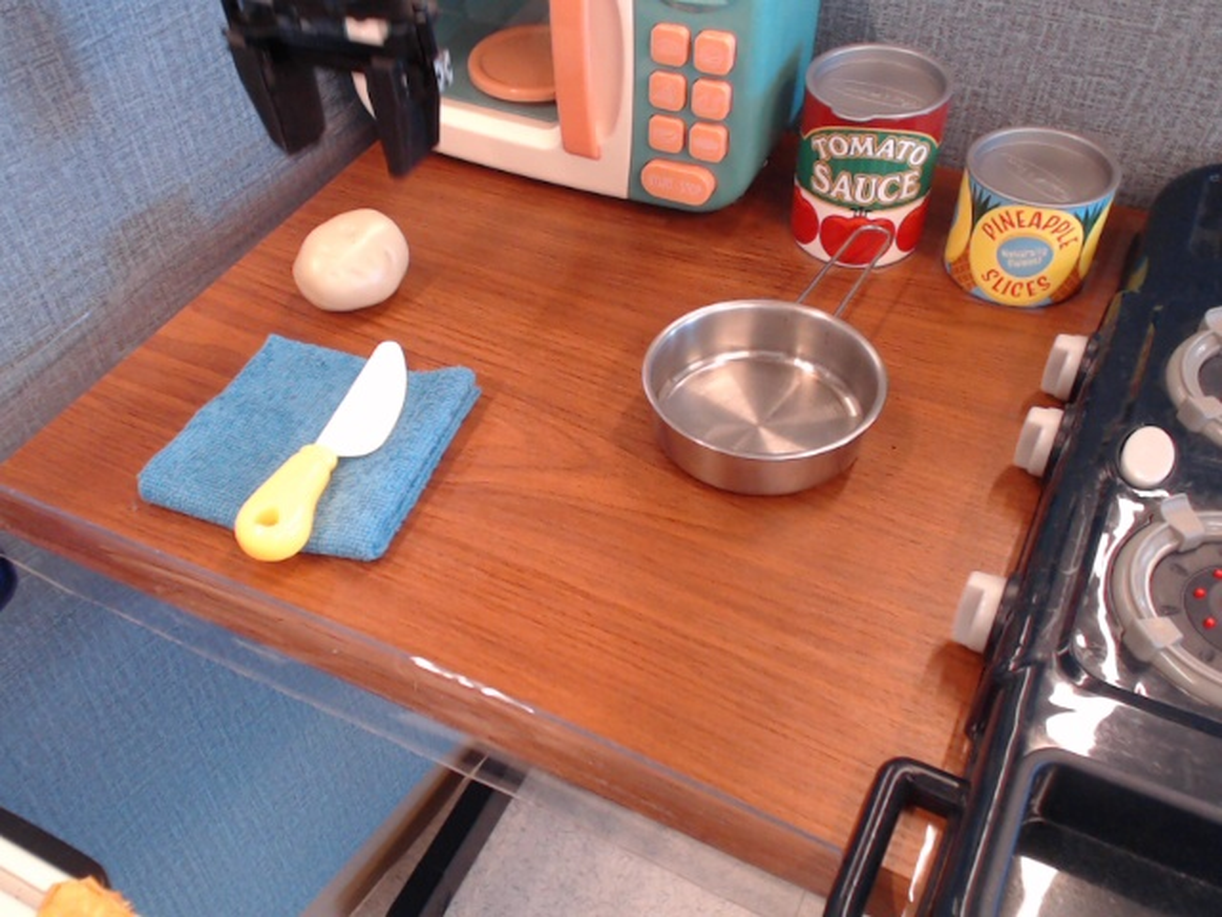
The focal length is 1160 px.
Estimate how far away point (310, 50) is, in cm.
44.8
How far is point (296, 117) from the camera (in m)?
0.48
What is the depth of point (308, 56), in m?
0.45
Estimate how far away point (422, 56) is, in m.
0.43
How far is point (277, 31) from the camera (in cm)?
45.8
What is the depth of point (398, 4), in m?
0.42
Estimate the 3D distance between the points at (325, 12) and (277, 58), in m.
0.04
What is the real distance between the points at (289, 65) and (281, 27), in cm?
1.7
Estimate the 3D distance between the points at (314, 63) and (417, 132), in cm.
4.7
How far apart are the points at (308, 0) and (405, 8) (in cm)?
3.7
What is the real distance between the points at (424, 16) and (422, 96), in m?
0.04
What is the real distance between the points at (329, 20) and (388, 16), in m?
0.03
